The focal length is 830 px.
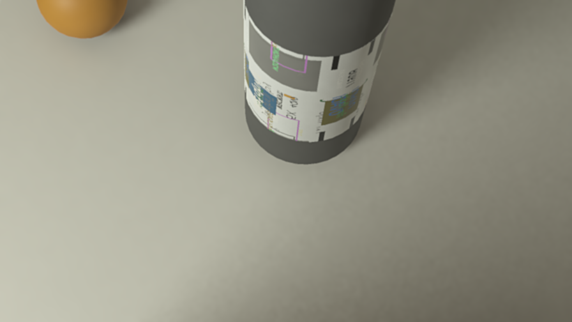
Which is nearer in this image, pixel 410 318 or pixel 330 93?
pixel 330 93

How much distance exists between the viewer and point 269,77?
1.667 feet

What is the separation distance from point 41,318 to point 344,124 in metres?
0.24

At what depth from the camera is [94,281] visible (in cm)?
56.8

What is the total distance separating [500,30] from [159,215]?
0.30 metres

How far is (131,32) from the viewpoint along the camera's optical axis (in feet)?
2.12

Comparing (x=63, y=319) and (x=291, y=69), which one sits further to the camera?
(x=63, y=319)

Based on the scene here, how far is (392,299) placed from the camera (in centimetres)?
57.1

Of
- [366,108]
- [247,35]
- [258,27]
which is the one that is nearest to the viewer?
[258,27]

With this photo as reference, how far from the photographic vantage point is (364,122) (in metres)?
0.62

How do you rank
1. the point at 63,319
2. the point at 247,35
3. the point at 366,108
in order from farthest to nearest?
1. the point at 366,108
2. the point at 63,319
3. the point at 247,35

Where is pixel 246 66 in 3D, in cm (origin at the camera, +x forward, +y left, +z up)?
(54.2, 2.6, 6.1)

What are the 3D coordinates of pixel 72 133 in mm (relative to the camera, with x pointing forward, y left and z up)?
(610, 157, 20)

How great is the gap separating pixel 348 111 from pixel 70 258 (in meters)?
0.22

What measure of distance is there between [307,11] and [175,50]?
0.24m

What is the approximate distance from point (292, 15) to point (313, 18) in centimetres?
1.1

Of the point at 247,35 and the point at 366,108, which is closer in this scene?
the point at 247,35

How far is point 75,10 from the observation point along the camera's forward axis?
594 millimetres

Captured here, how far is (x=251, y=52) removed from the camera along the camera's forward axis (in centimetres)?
50.7

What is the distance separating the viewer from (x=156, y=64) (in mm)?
636

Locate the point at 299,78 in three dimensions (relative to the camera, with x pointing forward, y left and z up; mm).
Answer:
(491, -8, 49)

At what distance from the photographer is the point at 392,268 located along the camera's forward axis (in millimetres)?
580

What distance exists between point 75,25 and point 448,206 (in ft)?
0.98
